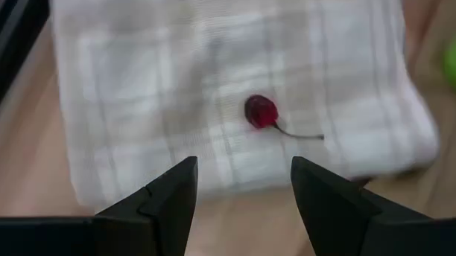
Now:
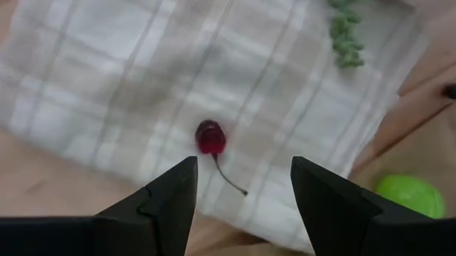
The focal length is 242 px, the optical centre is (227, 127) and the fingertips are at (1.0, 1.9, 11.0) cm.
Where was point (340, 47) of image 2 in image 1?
out of view
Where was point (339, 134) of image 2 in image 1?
[370, 40]
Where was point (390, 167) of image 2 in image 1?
[444, 37]
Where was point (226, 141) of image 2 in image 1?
[275, 105]
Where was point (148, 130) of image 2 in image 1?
[206, 138]
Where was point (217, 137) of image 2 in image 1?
[265, 107]
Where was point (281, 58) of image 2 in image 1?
[273, 10]
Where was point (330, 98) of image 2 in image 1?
[338, 14]
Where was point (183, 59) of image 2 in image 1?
[198, 64]
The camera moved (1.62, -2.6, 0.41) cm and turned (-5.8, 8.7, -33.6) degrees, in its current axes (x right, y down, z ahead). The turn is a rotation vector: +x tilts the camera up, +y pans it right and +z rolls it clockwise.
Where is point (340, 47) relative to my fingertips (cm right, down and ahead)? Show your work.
In image 1: out of view, so can't triangulate
Depth by eye ≈ 16.5 cm
Right of the camera = (x − centre x) × depth ÷ focal length = (340 − 227) × 16.5 ÷ 242 = 7.7 cm
Down from the camera = (y − centre y) × depth ÷ focal length = (47 − 127) × 16.5 ÷ 242 = -5.5 cm
From the fingertips = (right, down, depth) − fingertips = (7.7, -5.5, 16.5) − (1.0, 1.9, 11.0) = (6.7, -7.4, 5.5) cm
Between the fingers? no
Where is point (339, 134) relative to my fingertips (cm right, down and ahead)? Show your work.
In image 1: (370, 40)
Lens distortion: small
Corrected for the turn = (370, 40) rotated by (5.8, -8.7, 33.6) degrees = (357, 101)
Parallax in y = 101 − 134 = -33 px
Pixels from centre = 101 − 127 = -26 px
Depth = (focal length × move down − pixels from centre × move ahead) ÷ parallax = (242 × (-2.6) − (-26) × 0.41) ÷ (-33) = (-629.2 − (-10.66)) ÷ (-33) = -618.54 ÷ (-33) = 18.7 cm
Right of the camera = (x − centre x) × depth ÷ focal length = (339 − 227) × 18.7 ÷ 242 = 8.7 cm
Down from the camera = (y − centre y) × depth ÷ focal length = (134 − 127) × 18.7 ÷ 242 = 0.5 cm
From the fingertips = (right, down, depth) − fingertips = (8.7, 0.5, 18.7) − (1.0, 1.9, 11.0) = (7.7, -1.4, 7.7) cm
Between the fingers? no
